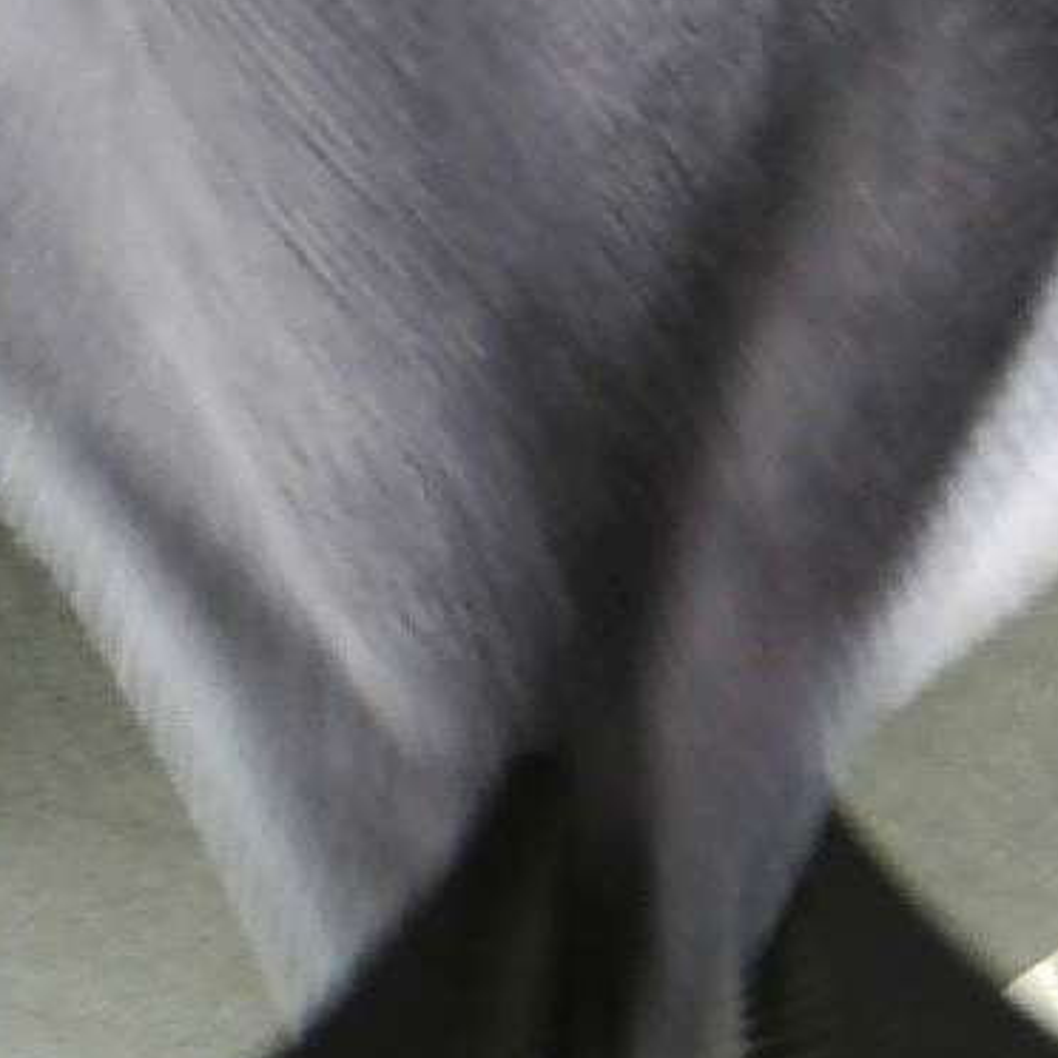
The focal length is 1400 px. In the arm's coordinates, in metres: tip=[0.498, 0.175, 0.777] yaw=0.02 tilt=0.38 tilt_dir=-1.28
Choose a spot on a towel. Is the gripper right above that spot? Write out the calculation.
Towel: pixel (595, 291)
Spot straight below the gripper: (612, 618)
Offset right in the image ≈ -0.001 m
Offset up in the image ≈ 0.032 m
Image right, in the arm's axes = (cos(yaw), sin(yaw)) = (cos(0.02), sin(0.02)) = (1.000, 0.020)
Image up, in the arm's axes = (-sin(yaw), cos(yaw)) = (-0.020, 1.000)
Move = offset right × image right + offset up × image up = -0.001 × (1.000, 0.020) + 0.032 × (-0.020, 1.000) = (-0.002, 0.032) m
Goal = tip + move = (0.498, 0.175) + (-0.002, 0.032) = (0.496, 0.207) m
Length of the move = √((-0.002)² + 0.032²) = 0.032 m
Lined up (within 0.02 m)? 0.032 ≥ 0.02, so no
